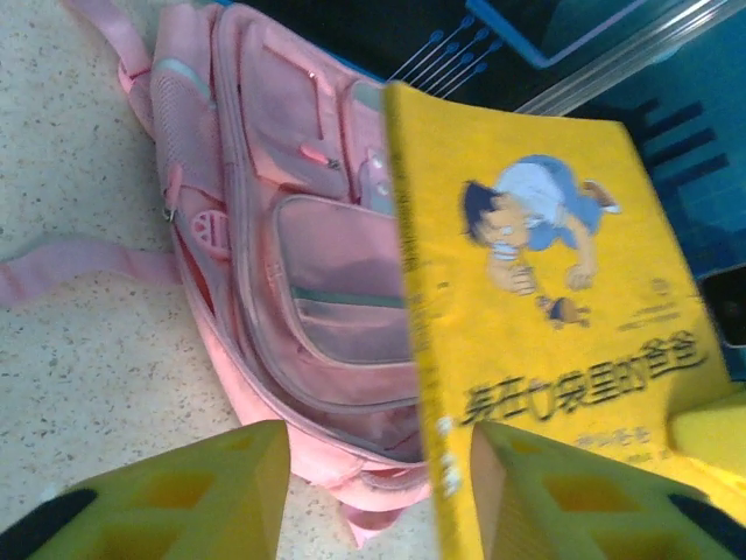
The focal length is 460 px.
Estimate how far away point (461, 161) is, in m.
0.206
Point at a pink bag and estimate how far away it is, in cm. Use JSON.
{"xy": [265, 127], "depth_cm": 37.0}
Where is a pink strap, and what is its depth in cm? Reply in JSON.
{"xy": [50, 265], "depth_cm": 27.2}
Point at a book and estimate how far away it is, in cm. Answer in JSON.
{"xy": [557, 315], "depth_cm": 19.3}
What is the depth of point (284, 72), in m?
0.417
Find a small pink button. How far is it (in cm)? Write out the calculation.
Pixel: (211, 222)
Opposite edges: (195, 236), (228, 234)
Span in pixels = sqrt((228 - 195)**2 + (236 - 234)**2) = 33 px
Physical span ~ 2.3 cm
Distance = focal length * physical span / span in pixels = 460 * 2.3 / 33 = 32.1 cm
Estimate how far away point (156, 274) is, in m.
0.318
